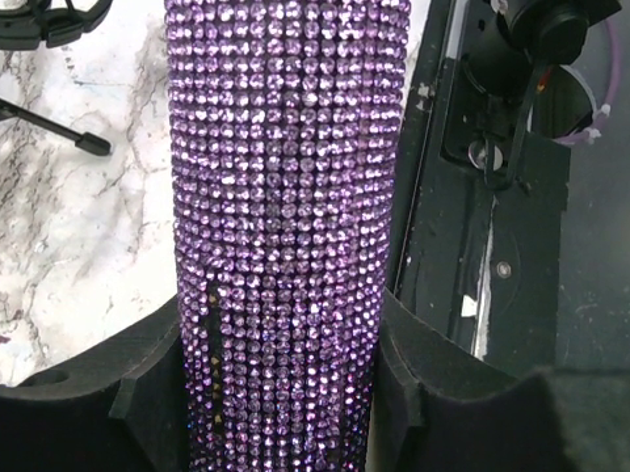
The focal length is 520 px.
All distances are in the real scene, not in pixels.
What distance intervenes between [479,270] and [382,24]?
348 mm

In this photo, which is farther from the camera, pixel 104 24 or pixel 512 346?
pixel 104 24

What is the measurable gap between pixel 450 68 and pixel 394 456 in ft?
1.475

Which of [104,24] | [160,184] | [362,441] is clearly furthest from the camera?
[104,24]

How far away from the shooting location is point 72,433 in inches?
2.08

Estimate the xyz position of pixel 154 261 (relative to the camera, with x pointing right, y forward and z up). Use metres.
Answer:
(-0.109, 0.348, -0.017)

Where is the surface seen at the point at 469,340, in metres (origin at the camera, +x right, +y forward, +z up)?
(0.110, 0.369, -0.074)

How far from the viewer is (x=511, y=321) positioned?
15.00 inches

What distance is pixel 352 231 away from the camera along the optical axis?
0.255 ft

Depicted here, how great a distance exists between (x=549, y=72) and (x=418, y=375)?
498mm

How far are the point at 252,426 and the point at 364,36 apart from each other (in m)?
0.063

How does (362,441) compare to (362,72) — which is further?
(362,441)

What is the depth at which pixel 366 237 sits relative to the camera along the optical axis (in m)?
0.080

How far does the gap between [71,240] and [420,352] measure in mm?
312

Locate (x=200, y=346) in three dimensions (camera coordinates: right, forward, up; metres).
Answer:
(-0.019, 0.085, -0.018)

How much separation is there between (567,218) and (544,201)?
0.078 feet

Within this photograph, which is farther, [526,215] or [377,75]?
[526,215]

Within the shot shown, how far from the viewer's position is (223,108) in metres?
0.070

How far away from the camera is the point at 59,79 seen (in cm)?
38.3

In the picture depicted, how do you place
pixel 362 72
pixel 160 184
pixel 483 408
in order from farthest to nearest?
pixel 160 184
pixel 362 72
pixel 483 408

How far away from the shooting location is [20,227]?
0.337 meters

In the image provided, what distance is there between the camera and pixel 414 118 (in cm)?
43.8

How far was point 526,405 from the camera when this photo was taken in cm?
3.7
